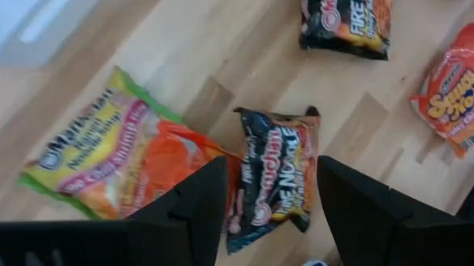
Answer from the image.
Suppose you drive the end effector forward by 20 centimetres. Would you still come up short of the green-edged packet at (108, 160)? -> No
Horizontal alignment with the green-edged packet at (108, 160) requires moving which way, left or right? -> Left
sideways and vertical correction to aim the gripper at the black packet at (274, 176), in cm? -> Right by 1.4 centimetres and down by 7.4 centimetres
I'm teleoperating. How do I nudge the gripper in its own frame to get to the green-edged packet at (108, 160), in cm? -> Left by 13.9 centimetres, down by 6.0 centimetres and forward by 11.7 centimetres
